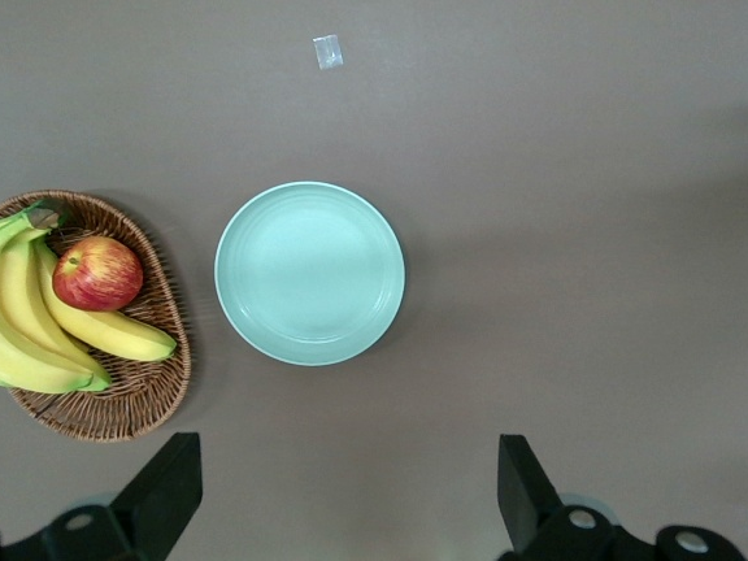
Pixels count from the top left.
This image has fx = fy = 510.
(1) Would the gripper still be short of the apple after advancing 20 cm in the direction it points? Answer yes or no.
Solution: Yes.
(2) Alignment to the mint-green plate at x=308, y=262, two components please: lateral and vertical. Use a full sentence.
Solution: Aligning the claw with the mint-green plate in the gripper's own frame takes 7.1 cm to the left and 2.0 cm up.
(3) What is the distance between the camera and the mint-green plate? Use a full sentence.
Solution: The estimated depth of the mint-green plate from the camera is 54.1 cm.
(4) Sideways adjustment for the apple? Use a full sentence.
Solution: In the left-right direction, the apple is displaced from the claw by 25.6 cm to the left.
